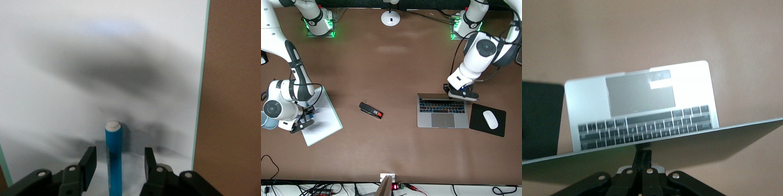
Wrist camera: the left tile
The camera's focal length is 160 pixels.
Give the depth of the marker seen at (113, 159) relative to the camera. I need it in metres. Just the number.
0.161
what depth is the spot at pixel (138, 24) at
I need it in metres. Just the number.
0.135
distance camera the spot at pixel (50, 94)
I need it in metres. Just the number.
0.154
